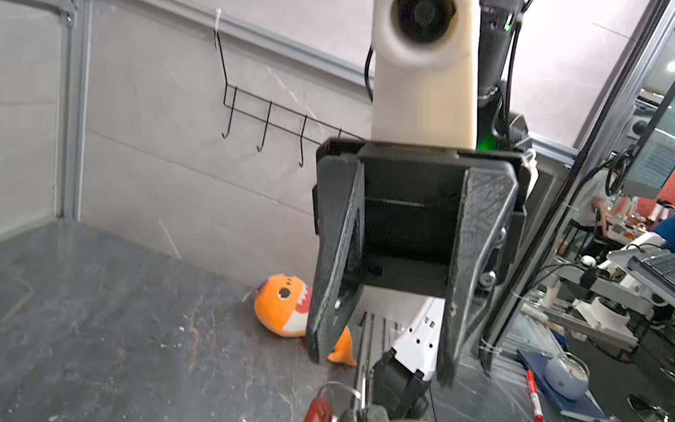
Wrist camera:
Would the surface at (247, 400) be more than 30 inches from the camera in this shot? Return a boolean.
False
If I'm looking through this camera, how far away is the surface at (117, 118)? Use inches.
32.6
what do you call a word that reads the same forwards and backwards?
a palindrome
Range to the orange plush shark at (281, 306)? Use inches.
26.1
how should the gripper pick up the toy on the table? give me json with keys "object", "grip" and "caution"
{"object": "plush shark", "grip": "close the jaws gently around the middle of its body", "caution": "it's soft and will squash, so don't squeeze hard, and keep clear of the nearby hardware"}
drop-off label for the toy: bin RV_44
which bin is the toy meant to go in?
the toy should go in bin RV_44.
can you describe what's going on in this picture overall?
a black two-jaw gripper hangs open over a dark grey marbled surface, with an orange and white plush shark lying behind it. a black wire rack with hooks hangs on the pale wall at the back. off to the right, past a metal frame, there's a cluttered workspace with more equipment.
